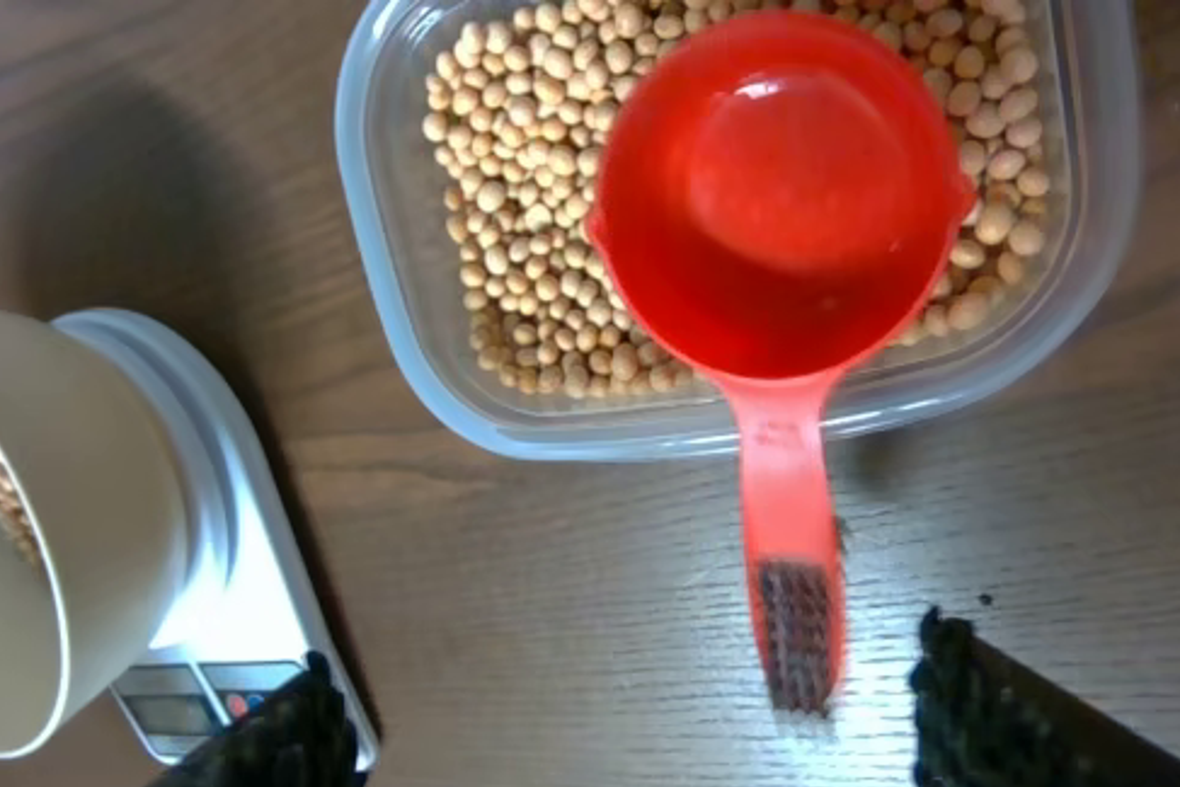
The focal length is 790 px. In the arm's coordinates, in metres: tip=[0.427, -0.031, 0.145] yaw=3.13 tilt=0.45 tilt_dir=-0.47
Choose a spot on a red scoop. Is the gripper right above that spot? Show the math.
Red scoop: at (783, 274)
Going straight down, the gripper lands at: (818, 440)
Gap right in the image ≈ 0.000 m
Gap up in the image ≈ 0.050 m
Image right, in the arm's axes = (cos(yaw), sin(yaw)) = (cos(3.13), sin(3.13)) = (-1.000, 0.012)
Image up, in the arm's axes = (-sin(yaw), cos(yaw)) = (-0.012, -1.000)
Move = gap right × image right + gap up × image up = 0.000 × (-1.000, 0.012) + 0.050 × (-0.012, -1.000) = (-0.001, -0.050) m
Target = tip + move = (0.427, -0.031) + (-0.001, -0.050) = (0.426, -0.081) m
Distance to move = √((-0.001)² + (-0.050)²) = 0.050 m
Lined up (within 0.02 m)? 0.050 ≥ 0.02, so no
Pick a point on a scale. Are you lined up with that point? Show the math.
Scale: at (238, 633)
Going straight down, the gripper lands at: (818, 440)
Gap right in the image ≈ -0.233 m
Gap up in the image ≈ -0.106 m
Image right, in the arm's axes = (cos(yaw), sin(yaw)) = (cos(3.13), sin(3.13)) = (-1.000, 0.012)
Image up, in the arm's axes = (-sin(yaw), cos(yaw)) = (-0.012, -1.000)
Move = gap right × image right + gap up × image up = -0.233 × (-1.000, 0.012) + (-0.106) × (-0.012, -1.000) = (0.234, 0.103) m
Target = tip + move = (0.427, -0.031) + (0.234, 0.103) = (0.661, 0.072) m
Distance to move = √(0.234² + 0.103²) = 0.256 m
Lined up (within 0.02 m)? 0.256 ≥ 0.02, so no
